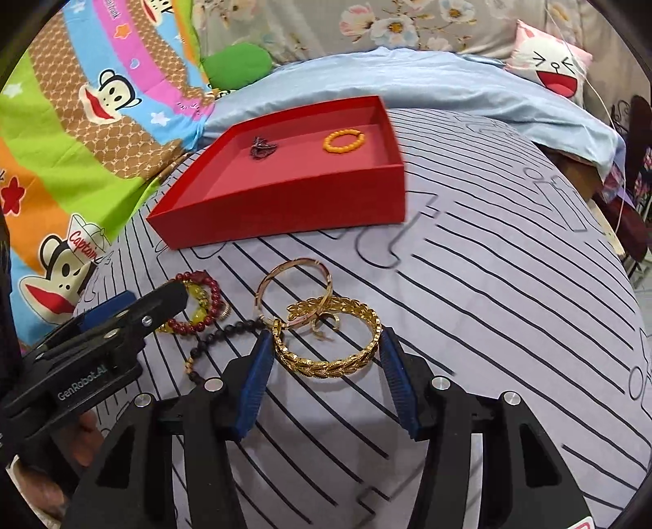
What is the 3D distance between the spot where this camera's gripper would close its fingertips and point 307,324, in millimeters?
29

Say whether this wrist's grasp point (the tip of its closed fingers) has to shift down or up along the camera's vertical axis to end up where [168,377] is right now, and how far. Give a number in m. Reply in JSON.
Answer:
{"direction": "down", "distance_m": 0.041}

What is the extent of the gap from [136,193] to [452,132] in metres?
0.567

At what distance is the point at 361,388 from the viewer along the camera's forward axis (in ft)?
0.406

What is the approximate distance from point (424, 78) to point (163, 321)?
0.648 meters

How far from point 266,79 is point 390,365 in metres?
1.168

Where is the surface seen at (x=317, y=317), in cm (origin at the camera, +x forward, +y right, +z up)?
(15.3, -0.6, -2.7)

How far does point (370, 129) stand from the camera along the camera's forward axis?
1.031 ft

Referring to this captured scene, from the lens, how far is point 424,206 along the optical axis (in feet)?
0.642

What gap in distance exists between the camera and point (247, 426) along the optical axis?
0.228 feet

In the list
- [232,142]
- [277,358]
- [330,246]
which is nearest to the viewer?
[277,358]

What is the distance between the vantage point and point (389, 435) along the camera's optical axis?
0.105 metres

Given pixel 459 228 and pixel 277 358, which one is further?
pixel 459 228

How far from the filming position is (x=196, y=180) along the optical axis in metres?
0.272

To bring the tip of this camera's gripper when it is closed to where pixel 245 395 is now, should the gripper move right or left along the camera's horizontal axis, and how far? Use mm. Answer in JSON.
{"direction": "left", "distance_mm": 29}

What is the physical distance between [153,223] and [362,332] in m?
0.216

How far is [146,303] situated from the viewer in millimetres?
105

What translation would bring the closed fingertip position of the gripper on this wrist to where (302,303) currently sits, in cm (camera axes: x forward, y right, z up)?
(2.9, -1.7, 1.8)

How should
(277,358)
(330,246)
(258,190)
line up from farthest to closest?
(330,246)
(258,190)
(277,358)

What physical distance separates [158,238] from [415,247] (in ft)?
0.965

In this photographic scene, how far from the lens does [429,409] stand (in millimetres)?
67

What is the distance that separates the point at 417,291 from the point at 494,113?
50.6 centimetres

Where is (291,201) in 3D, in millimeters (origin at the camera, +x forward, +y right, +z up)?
(176, -26, 52)

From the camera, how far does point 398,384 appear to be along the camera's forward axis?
0.086 meters

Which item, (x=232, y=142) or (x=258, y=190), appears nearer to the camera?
(x=258, y=190)

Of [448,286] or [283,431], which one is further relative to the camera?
[448,286]

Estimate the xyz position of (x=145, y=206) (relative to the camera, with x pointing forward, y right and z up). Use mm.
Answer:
(353, -326, 121)
